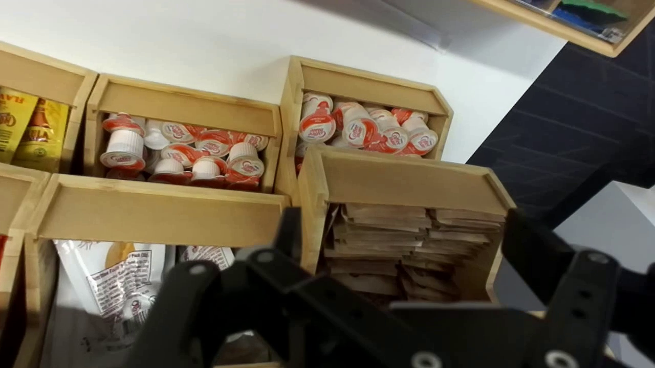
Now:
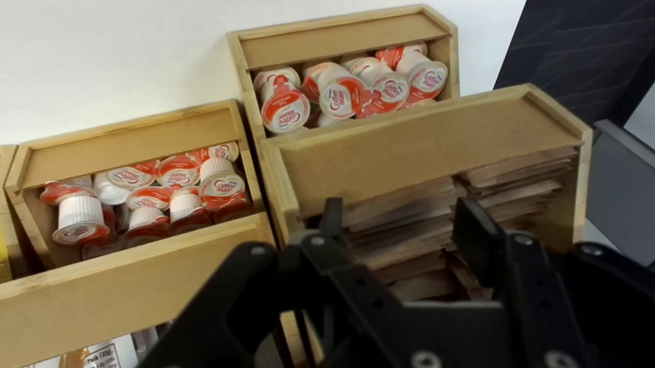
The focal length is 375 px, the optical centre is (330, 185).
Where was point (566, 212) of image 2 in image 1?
[487, 262]
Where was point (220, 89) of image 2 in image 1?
[267, 93]
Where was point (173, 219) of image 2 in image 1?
[195, 177]
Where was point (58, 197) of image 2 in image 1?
[117, 126]
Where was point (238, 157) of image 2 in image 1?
[263, 149]
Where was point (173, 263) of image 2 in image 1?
[215, 208]
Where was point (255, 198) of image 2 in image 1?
[266, 184]
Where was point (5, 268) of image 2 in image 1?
[54, 164]
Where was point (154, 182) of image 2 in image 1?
[192, 143]
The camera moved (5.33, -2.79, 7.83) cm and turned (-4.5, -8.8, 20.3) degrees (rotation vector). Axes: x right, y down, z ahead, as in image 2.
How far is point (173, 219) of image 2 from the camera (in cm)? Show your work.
In image 1: (195, 177)
Lens distortion: small
Corrected for the turn = (195, 177) rotated by (4.5, 8.8, -20.3) degrees = (256, 185)
Parallax in x = 256 - 173 = 83 px
Pixels from centre = 256 - 330 = -74 px
Depth = (focal length * move right - pixels from centre * move ahead) / parallax = (375 * 5.33 - (-74) * 7.83) / 83 = (1998.75 - (-579.42)) / 83 = 2578.17 / 83 = 31.1 cm
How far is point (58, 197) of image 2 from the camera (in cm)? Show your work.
In image 1: (117, 126)
Lens distortion: small
Corrected for the turn = (117, 126) rotated by (4.5, 8.8, -20.3) degrees = (174, 165)
Parallax in x = 174 - 58 = 116 px
Pixels from centre = 174 - 330 = -156 px
Depth = (focal length * move right - pixels from centre * move ahead) / parallax = (375 * 5.33 - (-156) * 7.83) / 116 = (1998.75 - (-1221.48)) / 116 = 3220.23 / 116 = 27.8 cm
